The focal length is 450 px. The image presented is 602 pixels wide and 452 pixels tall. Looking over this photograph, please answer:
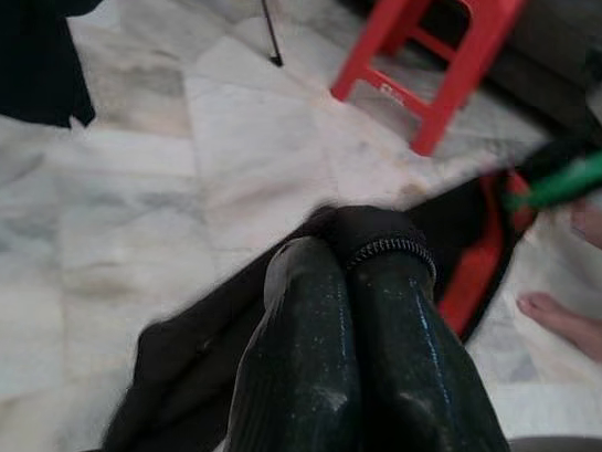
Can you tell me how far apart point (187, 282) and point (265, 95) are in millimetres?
568

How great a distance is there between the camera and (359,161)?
114.0 cm

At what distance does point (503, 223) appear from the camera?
0.20m

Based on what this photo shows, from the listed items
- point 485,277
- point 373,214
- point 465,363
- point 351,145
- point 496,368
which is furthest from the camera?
point 351,145

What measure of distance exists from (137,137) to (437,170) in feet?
2.51

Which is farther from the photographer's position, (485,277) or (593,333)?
(593,333)

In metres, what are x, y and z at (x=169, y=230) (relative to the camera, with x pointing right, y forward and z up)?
(-0.264, 0.902, -0.009)

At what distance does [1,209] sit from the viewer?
84.7 centimetres

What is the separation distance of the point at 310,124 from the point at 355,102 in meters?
0.18

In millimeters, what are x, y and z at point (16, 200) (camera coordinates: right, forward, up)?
(-549, 862, 49)

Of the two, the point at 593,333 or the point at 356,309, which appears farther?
the point at 593,333

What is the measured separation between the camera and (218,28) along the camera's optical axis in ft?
4.21

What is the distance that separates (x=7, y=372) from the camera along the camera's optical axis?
0.70m

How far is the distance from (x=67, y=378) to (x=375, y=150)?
2.813 feet

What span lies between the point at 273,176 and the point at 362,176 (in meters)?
0.23

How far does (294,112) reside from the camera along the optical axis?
1173 mm

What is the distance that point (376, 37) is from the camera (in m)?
1.07

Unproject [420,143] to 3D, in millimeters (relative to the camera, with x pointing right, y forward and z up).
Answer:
(327, 1214, 227)

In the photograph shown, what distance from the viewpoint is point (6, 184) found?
2.871 feet

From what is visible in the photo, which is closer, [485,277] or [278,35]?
[485,277]

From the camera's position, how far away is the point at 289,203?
1.01m

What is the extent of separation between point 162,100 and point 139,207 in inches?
12.38

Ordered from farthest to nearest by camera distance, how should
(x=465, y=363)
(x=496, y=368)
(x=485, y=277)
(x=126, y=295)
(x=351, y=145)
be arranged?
1. (x=351, y=145)
2. (x=496, y=368)
3. (x=126, y=295)
4. (x=485, y=277)
5. (x=465, y=363)
